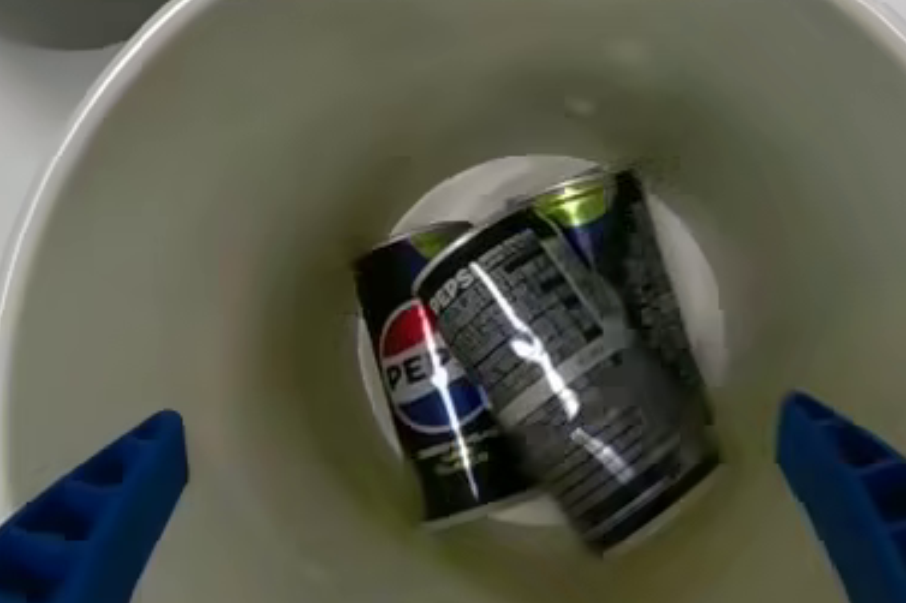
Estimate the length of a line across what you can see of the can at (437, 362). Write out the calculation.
Actual span ~ 10.0 cm
Opposite edges: (407, 233), (473, 514)
Apparent span = sqrt((473 - 407)**2 + (514 - 233)**2) = 289 px
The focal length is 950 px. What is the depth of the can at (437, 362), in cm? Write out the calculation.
Distance = focal length * actual span / apparent span = 950 * 10.0 / 289 = 32.9 cm
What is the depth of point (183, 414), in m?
0.243
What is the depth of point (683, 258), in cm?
37.7
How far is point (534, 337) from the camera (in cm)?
30.0
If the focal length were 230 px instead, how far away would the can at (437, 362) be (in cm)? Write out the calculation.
Distance = focal length * actual span / apparent span = 230 * 10.0 / 289 = 8.0 cm
